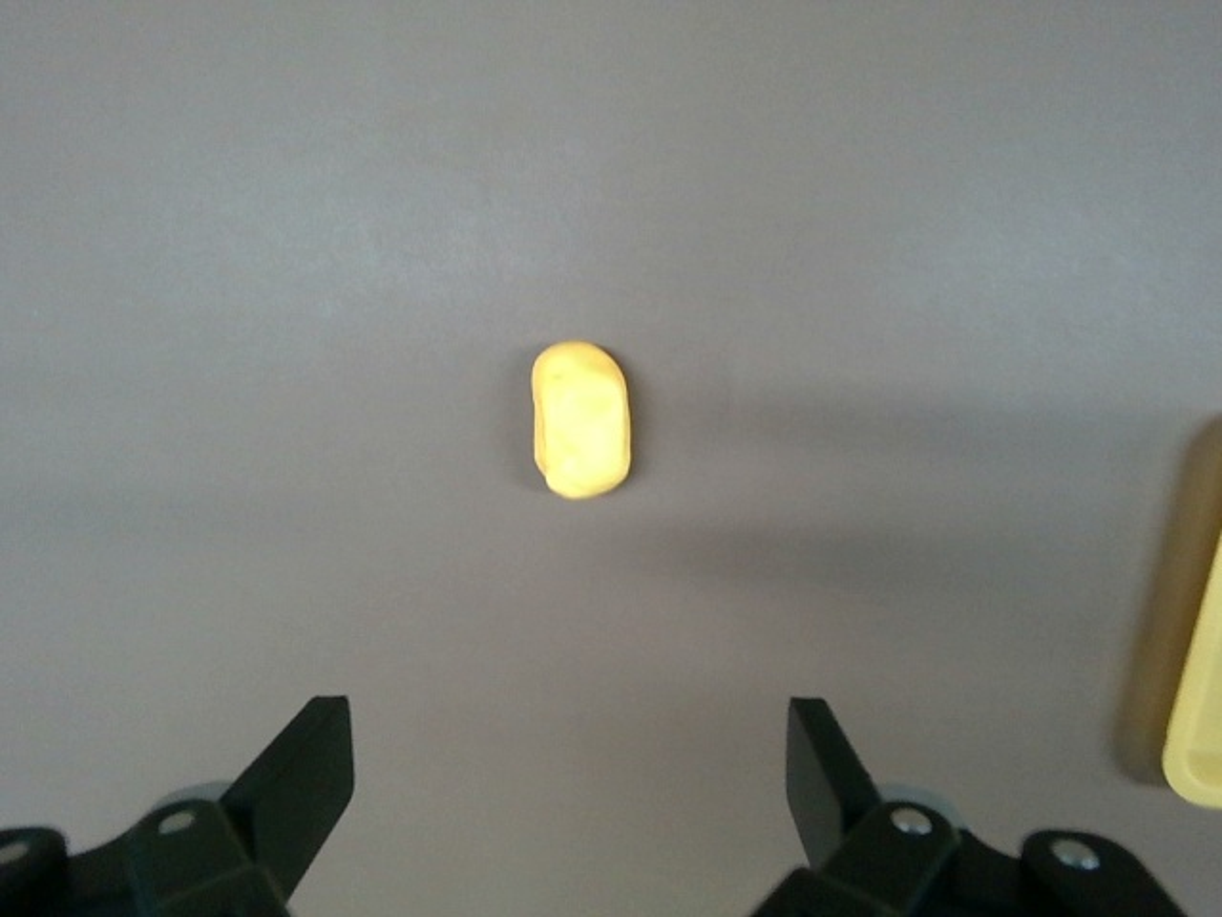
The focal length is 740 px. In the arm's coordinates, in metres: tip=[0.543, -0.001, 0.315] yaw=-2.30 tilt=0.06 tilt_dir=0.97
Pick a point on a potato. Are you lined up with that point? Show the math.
Potato: at (581, 419)
Going straight down, the gripper lands at: (630, 519)
Error right in the image ≈ -0.022 m
Error up in the image ≈ 0.065 m
Image right, in the arm's axes = (cos(yaw), sin(yaw)) = (cos(-2.30), sin(-2.30)) = (-0.666, -0.746)
Image up, in the arm's axes = (-sin(yaw), cos(yaw)) = (0.746, -0.666)
Move = error right × image right + error up × image up = -0.022 × (-0.666, -0.746) + 0.065 × (0.746, -0.666) = (0.063, -0.027) m
Target = tip + move = (0.543, -0.001) + (0.063, -0.027) = (0.606, -0.028) m
Distance to move = √(0.063² + (-0.027)²) = 0.069 m
Lined up (within 0.02 m)? 0.069 ≥ 0.02, so no
